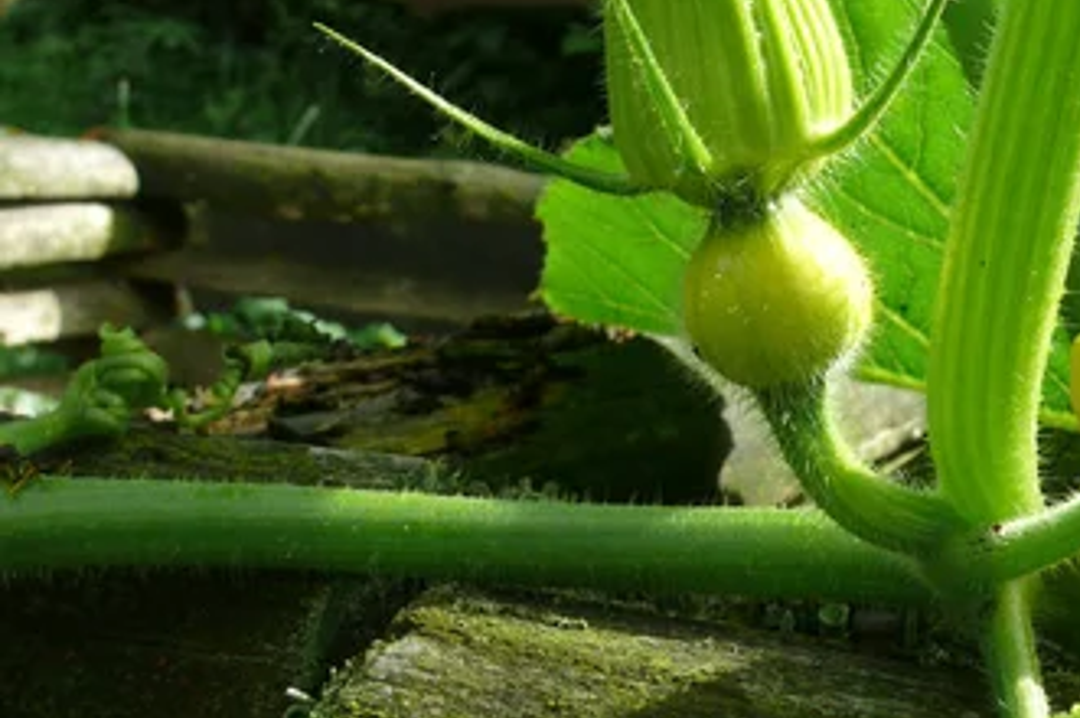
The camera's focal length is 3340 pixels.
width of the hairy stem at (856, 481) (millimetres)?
8 millimeters
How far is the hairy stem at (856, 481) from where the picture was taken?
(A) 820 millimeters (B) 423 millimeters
(B) 423 millimeters
